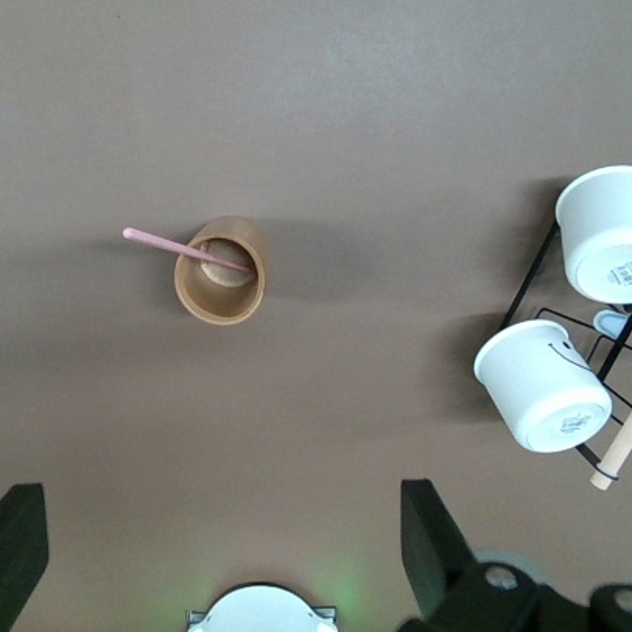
vertical aim offset for the pale-pink chopstick, gripper frame	up by 0.05 m
the pale-pink chopstick lateral offset	left by 0.09 m
the pale-pink chopstick observed depth	0.47 m
